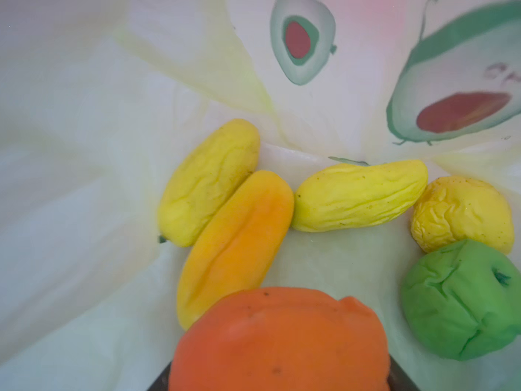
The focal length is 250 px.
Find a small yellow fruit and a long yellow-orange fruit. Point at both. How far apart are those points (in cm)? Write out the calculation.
Small yellow fruit: at (219, 164), depth ≈ 18.0 cm
Long yellow-orange fruit: at (231, 255), depth ≈ 15.6 cm
Offset across the image ≈ 5.9 cm
Depth offset = 18.0 - 15.6 = 2.4 cm
Total distance = √(offset across the image² + depth offset²) = √(5.9² + 2.4²) = 6.4 cm
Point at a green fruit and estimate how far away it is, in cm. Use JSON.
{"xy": [470, 304], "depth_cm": 14.6}
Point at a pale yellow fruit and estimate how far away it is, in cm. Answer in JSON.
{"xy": [462, 209], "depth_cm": 18.2}
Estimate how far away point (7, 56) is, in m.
0.258
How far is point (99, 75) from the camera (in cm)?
26.7
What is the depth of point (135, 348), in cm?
16.2
